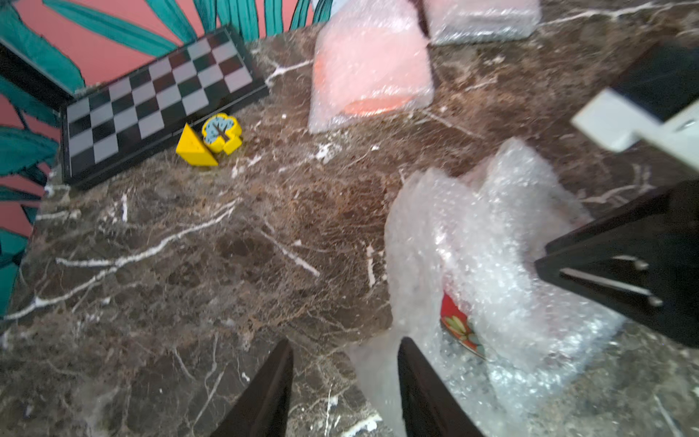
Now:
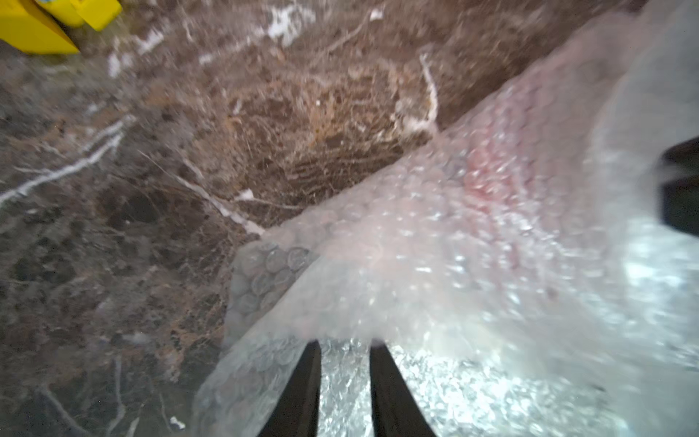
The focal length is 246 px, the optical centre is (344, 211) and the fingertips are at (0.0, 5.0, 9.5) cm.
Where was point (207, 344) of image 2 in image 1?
[267, 329]
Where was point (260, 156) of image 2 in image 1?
[307, 222]
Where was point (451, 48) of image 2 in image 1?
[417, 165]
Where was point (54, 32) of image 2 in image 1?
[208, 155]
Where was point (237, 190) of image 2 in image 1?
[292, 239]
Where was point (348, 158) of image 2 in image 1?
[356, 224]
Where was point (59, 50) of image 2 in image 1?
[208, 164]
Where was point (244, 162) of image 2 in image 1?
[297, 224]
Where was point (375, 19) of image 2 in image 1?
[374, 150]
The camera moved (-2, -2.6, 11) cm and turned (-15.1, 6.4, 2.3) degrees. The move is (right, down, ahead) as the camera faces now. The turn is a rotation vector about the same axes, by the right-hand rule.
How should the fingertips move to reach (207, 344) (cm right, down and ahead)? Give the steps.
Match in image 1: (267, 329)
Lens distortion: small
With the camera's turn undone = (267, 329) rotated by (15.1, -6.4, -2.3) degrees = (247, 263)
Parallax in y = 263 - 344 = -81 px
Pixels from centre = 263 - 211 = 52 px
Depth = (focal length * move down - pixels from centre * move ahead) / parallax = (246 * (-2.6) - 52 * 11) / (-81) = (-639.6 - 572) / (-81) = -1211.6 / (-81) = 15.0 cm
Right of the camera ~ -8.4 cm
Down from the camera ~ 7.6 cm
Offset = (right, down, depth) - fingertips = (-8.4, 7.6, 15.0) - (0.0, 5.0, 9.5) = (-8.4, 2.6, 5.5) cm
If I closed now, would that point be between the fingertips? no
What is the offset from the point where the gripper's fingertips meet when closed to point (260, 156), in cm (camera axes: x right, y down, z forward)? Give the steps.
Match in image 1: (307, 222)
Lens distortion: small
With the camera's turn undone = (307, 222) rotated by (15.1, -6.4, -2.3) degrees = (276, 158)
Parallax in x = 276 - 260 = 16 px
Pixels from centre = 276 - 344 = -68 px
Depth = (focal length * move right - pixels from centre * move ahead) / parallax = (246 * (-2) - (-68) * 11) / 16 = (-492 - (-748)) / 16 = 256 / 16 = 16.0 cm
Right of the camera ~ -5.4 cm
Down from the camera ~ -3.4 cm
Offset = (right, down, depth) - fingertips = (-5.4, -3.4, 16.0) - (0.0, 5.0, 9.5) = (-5.4, -8.4, 6.5) cm
If I closed now, would that point be between the fingertips? no
